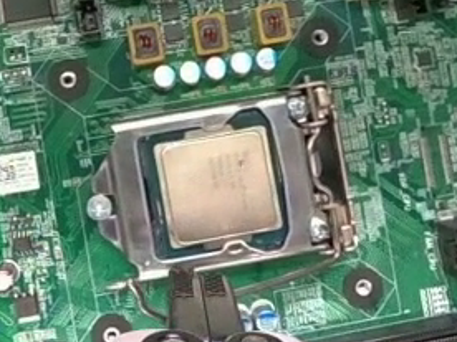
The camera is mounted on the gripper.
To touch the metal-framed socket and then the cpu, should the gripper travel to the right or left? right
Looking at this photo directly, which side of the picture is the metal-framed socket on, left or right? left
